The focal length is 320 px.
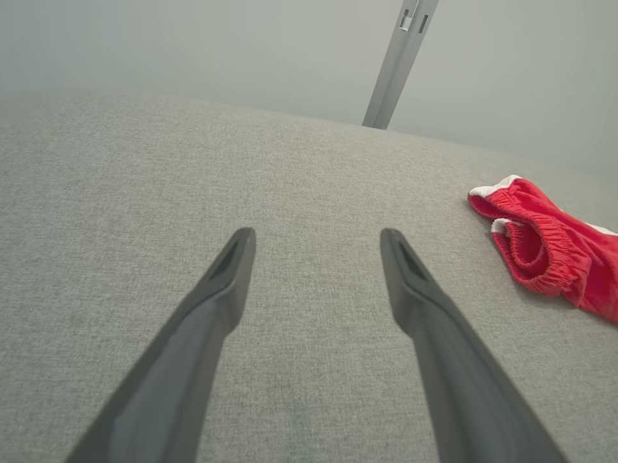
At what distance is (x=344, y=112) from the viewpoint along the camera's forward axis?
29.33 inches

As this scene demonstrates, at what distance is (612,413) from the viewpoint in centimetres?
20.0

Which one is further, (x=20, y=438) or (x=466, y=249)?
(x=466, y=249)

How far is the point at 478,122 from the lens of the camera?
81.5 cm

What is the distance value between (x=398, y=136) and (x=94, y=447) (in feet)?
1.550

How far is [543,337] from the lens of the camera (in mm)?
225

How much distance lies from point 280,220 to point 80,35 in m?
0.637

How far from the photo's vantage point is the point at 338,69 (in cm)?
67.4

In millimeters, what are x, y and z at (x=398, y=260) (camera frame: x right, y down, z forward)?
(26, 8, 88)

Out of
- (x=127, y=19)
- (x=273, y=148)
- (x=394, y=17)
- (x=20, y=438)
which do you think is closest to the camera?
(x=20, y=438)

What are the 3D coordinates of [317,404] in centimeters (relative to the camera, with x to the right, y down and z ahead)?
(0.5, 9.2, 16.7)

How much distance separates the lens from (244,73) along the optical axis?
65.5 cm

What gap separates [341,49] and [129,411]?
2.409 feet

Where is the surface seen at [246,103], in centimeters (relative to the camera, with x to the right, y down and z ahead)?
(-13.9, -29.4, 69.9)

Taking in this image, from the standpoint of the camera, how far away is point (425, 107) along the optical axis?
76.9 cm

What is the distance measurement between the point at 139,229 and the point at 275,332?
0.395ft

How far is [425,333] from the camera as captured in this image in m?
0.073

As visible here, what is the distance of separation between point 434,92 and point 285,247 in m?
0.705

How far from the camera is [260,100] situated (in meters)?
0.698

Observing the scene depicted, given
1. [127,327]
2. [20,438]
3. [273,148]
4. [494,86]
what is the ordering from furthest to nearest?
[494,86], [273,148], [127,327], [20,438]

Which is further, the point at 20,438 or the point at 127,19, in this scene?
the point at 127,19

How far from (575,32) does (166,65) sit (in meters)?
0.934

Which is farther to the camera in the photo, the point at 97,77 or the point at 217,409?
the point at 97,77
